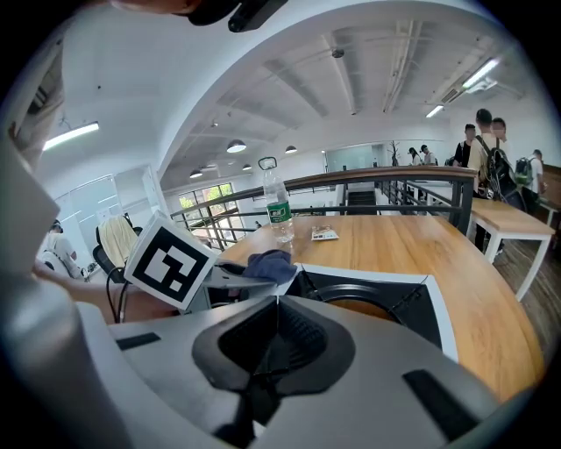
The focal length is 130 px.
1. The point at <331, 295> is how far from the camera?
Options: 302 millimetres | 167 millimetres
167 millimetres
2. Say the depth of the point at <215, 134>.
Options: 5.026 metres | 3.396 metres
3.396 metres
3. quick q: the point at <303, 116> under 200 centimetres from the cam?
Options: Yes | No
No
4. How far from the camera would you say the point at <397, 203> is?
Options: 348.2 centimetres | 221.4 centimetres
221.4 centimetres
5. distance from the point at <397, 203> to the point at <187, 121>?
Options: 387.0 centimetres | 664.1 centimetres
387.0 centimetres
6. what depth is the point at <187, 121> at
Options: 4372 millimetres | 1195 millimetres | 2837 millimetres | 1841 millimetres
1195 millimetres
